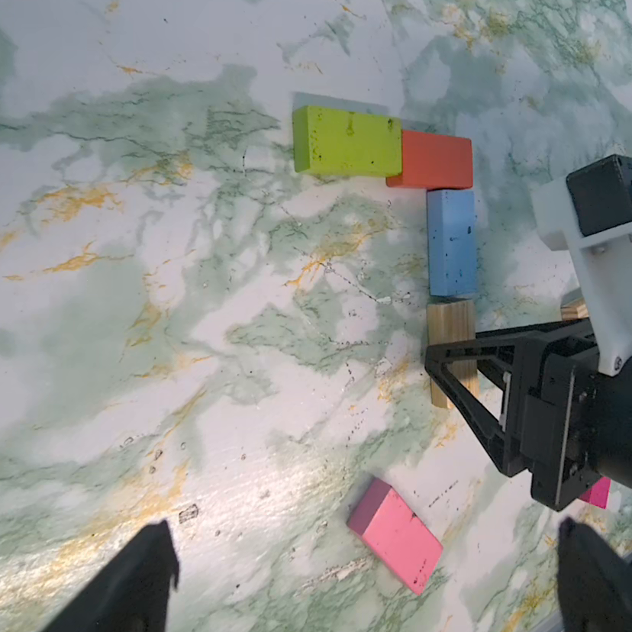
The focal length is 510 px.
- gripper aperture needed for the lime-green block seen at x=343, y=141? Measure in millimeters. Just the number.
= 31
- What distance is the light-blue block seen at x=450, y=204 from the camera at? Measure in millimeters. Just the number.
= 313
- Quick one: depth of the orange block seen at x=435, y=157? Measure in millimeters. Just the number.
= 303
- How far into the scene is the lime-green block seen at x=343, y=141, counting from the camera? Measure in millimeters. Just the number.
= 263
